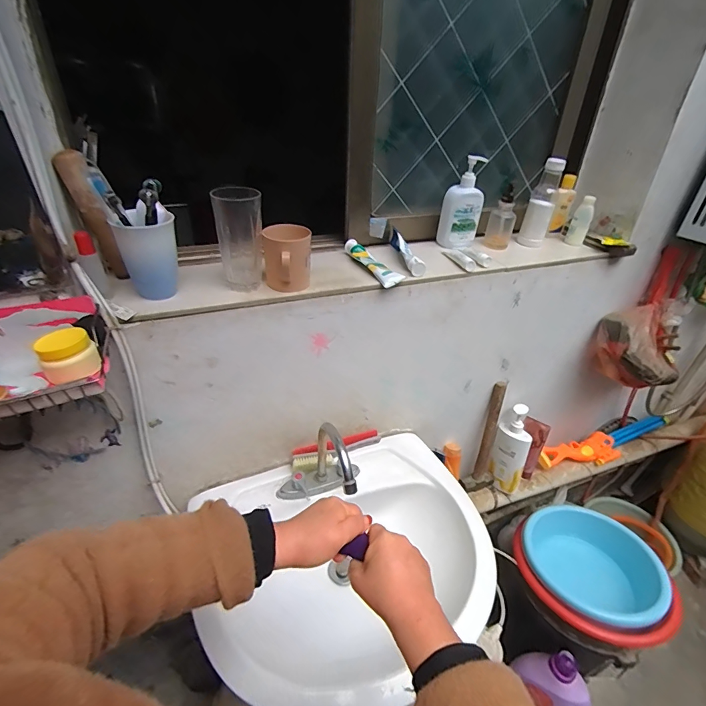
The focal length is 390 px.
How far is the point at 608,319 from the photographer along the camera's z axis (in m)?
1.059

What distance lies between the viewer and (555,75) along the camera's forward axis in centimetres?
91.2

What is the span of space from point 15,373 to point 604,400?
1.556m

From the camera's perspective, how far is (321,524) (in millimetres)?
426

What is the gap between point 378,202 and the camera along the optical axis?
0.877 meters

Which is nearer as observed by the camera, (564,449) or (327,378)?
(327,378)

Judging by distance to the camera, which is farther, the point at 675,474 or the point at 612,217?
the point at 675,474

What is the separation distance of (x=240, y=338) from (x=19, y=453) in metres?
0.374

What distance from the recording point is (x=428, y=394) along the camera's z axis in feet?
3.132

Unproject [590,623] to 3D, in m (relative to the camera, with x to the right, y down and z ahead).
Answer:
(0.602, 0.685, 0.996)

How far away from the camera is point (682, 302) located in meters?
1.065

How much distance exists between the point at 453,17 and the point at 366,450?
902 millimetres

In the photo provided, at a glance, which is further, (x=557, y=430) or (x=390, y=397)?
(x=557, y=430)

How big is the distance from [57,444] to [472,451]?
96.3cm

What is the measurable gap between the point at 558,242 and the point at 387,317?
57.3 centimetres

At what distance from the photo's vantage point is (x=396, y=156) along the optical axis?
0.861m

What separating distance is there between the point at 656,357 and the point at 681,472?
777 millimetres

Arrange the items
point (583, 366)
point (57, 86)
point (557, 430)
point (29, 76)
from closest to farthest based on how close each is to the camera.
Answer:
point (29, 76), point (57, 86), point (583, 366), point (557, 430)

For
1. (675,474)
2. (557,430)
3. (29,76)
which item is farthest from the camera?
(675,474)

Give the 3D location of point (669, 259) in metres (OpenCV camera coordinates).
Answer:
(0.835, -0.246, 1.039)

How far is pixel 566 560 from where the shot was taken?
1.137 meters

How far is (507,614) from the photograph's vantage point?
3.633ft

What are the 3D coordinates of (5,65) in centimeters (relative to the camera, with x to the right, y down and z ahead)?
(-41.2, -34.1, 46.7)
